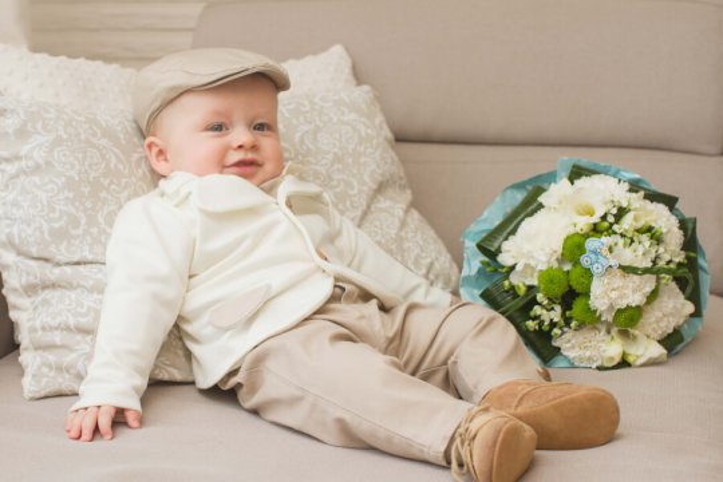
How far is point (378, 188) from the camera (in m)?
2.02
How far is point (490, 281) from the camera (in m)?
1.83
